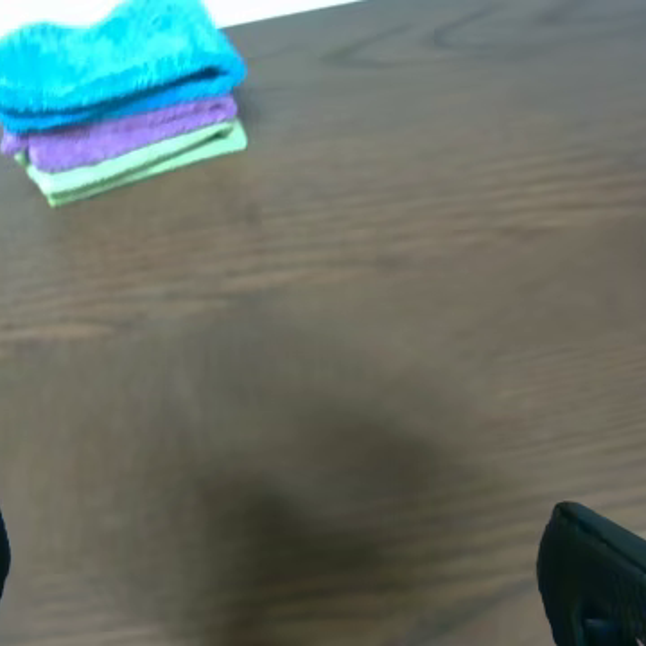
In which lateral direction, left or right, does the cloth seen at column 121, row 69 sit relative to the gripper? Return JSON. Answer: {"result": "left"}
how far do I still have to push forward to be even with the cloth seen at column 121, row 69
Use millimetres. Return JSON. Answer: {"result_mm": 327}
